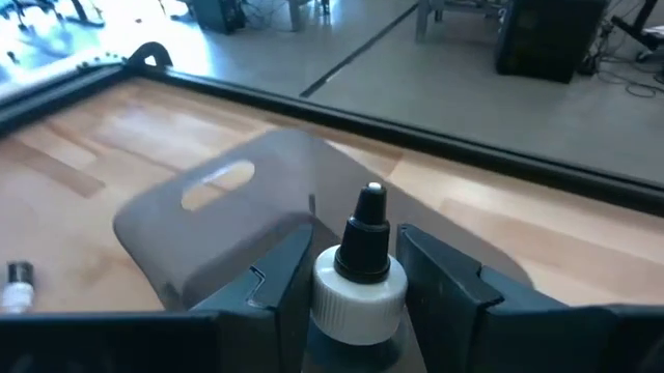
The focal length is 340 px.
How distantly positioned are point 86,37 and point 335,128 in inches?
152.63

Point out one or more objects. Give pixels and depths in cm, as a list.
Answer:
- white collar (324, 303): 8.8 cm
- food coloring bottle (356, 295): 8.4 cm

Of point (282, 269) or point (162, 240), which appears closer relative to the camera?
point (282, 269)

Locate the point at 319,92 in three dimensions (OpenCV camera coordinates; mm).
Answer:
(-76, -579, 2127)

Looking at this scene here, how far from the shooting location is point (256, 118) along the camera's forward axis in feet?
1.381

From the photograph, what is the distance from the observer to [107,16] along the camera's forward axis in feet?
11.716

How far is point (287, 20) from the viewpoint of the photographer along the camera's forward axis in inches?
132.44

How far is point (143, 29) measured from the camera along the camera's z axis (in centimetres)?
345.1

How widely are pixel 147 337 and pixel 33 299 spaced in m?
0.299

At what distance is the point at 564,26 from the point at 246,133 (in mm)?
2086

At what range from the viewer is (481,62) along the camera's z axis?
7.445ft

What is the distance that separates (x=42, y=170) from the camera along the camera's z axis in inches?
14.30

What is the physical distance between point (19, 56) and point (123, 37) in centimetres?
83.7

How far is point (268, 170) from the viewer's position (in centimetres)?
25.7

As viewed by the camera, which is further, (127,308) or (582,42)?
(582,42)

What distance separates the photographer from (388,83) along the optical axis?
2158 mm

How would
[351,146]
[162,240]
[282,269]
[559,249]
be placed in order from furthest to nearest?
[351,146], [559,249], [162,240], [282,269]

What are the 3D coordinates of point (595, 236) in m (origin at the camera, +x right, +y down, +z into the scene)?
(0.207, 0.041, 0.262)
